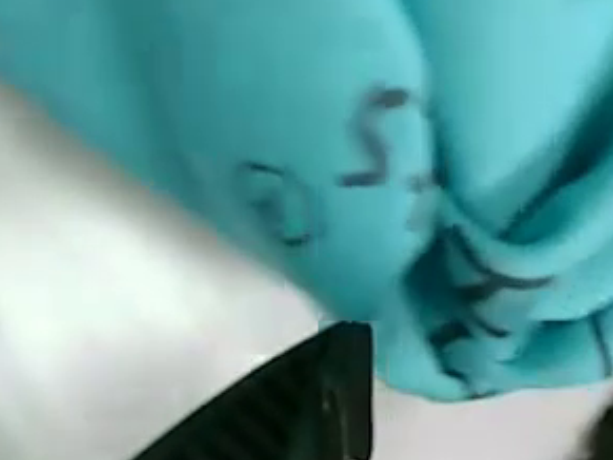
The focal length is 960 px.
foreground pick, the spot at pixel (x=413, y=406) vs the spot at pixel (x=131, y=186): The spot at pixel (x=131, y=186)
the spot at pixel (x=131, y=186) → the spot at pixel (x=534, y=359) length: 7.4 centimeters
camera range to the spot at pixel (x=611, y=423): 21.8 centimeters
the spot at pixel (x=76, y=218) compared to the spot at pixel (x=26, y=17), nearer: The spot at pixel (x=26, y=17)
